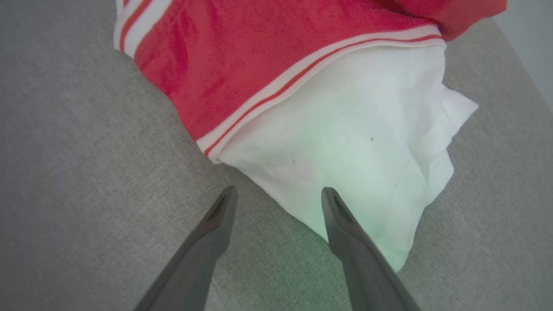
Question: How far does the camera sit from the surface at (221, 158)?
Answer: Approx. 0.107 meters.

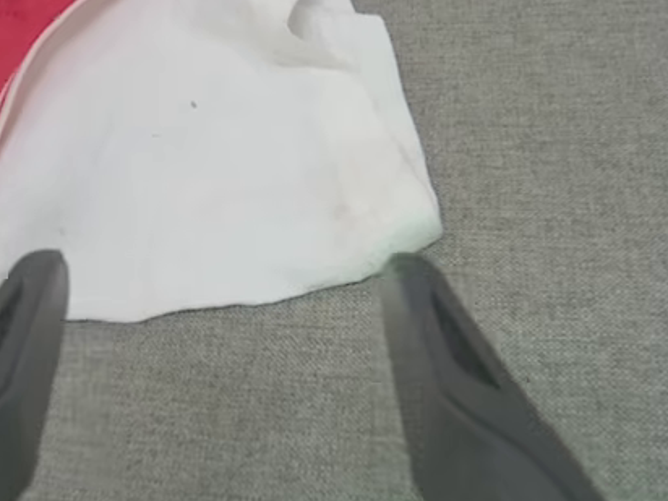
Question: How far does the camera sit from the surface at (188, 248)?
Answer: Approx. 0.196 meters.

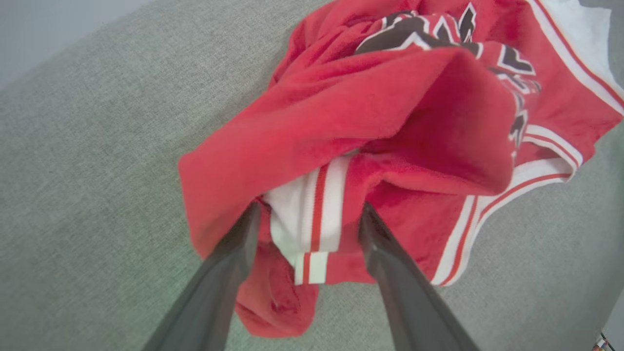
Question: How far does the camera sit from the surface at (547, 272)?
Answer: Approx. 0.186 meters.

